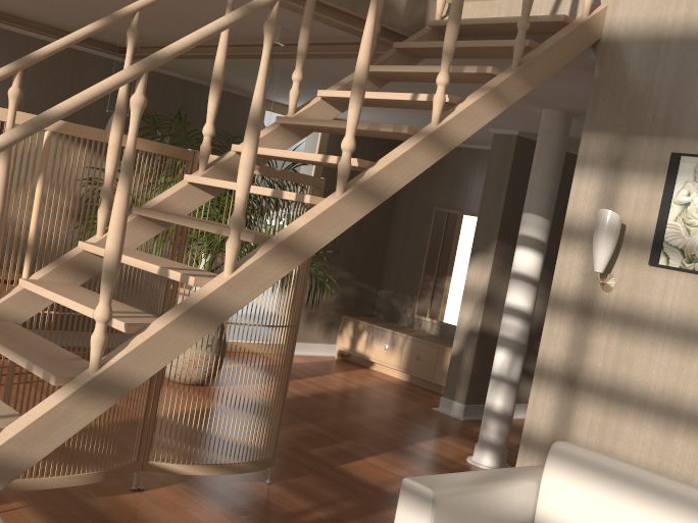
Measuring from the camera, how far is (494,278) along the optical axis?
24.3ft

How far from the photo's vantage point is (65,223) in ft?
24.3

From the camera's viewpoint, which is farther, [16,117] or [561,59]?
[561,59]

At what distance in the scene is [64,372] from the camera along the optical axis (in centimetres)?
281

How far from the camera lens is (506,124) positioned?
704 cm

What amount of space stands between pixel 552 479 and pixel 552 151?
9.36ft

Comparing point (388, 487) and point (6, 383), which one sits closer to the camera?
point (6, 383)

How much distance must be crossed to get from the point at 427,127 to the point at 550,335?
1243 mm

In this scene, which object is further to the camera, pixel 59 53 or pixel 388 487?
pixel 59 53

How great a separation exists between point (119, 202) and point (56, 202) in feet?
16.1

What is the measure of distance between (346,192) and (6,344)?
4.18ft

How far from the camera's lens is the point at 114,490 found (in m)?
4.30

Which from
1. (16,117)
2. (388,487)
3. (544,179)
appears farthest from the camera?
(544,179)

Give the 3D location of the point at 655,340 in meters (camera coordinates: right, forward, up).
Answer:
(1.30, 3.79, -0.33)

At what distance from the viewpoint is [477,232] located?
751cm

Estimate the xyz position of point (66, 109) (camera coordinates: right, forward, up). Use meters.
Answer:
(-0.79, 2.58, 0.42)

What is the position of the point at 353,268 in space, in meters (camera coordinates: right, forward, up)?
(0.05, 9.55, -0.08)

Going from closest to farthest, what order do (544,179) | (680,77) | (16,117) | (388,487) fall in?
1. (16,117)
2. (680,77)
3. (388,487)
4. (544,179)

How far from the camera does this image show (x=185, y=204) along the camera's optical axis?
393 cm

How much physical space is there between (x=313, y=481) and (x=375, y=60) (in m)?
2.29

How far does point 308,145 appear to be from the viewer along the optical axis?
29.3 ft

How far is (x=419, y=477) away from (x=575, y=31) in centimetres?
209

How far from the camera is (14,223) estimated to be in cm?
714
